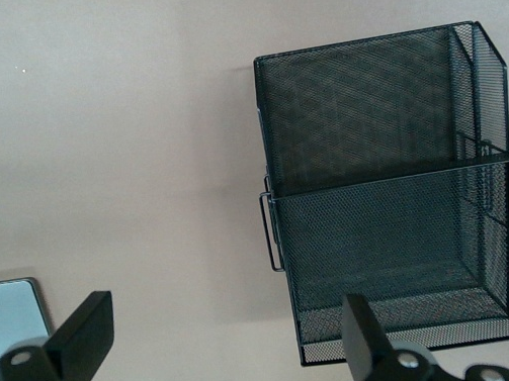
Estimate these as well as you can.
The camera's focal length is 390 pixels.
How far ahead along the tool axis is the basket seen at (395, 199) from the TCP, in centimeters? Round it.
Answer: Roughly 37 cm.
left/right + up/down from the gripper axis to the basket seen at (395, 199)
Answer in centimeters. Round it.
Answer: Right 20 cm and down 4 cm.
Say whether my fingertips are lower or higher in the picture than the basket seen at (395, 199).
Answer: Lower.
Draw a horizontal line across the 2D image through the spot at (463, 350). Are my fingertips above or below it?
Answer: Above.
